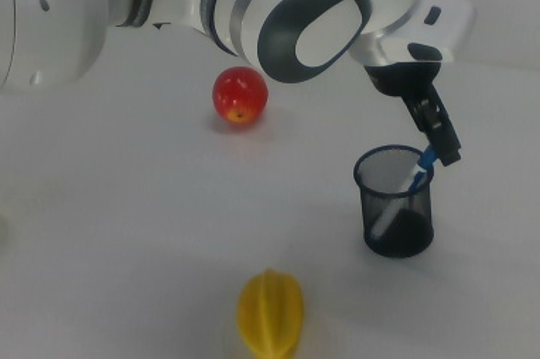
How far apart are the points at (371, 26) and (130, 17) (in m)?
0.216
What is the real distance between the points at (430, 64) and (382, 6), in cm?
10.4
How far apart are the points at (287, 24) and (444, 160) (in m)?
0.310
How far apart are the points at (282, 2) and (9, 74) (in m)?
0.232
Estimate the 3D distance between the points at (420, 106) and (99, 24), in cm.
37.6
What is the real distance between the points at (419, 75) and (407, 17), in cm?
7.7
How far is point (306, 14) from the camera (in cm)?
70.8
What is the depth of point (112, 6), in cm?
72.3
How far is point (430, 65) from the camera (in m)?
0.842
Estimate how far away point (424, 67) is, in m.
0.838
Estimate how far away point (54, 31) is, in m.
0.580
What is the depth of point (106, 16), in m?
0.625
